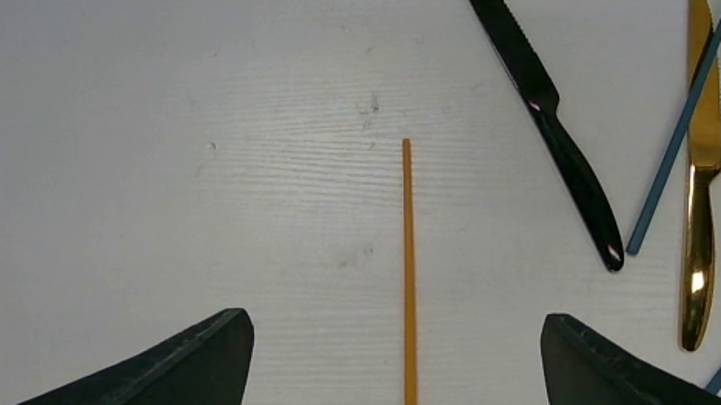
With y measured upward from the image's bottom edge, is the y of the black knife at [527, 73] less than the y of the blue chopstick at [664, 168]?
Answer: No.
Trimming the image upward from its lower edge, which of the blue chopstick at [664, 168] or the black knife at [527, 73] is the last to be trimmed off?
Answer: The black knife.
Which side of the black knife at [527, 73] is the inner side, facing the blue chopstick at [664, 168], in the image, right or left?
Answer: Right.
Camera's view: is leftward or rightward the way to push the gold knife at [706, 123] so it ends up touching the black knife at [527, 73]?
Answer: Leftward.
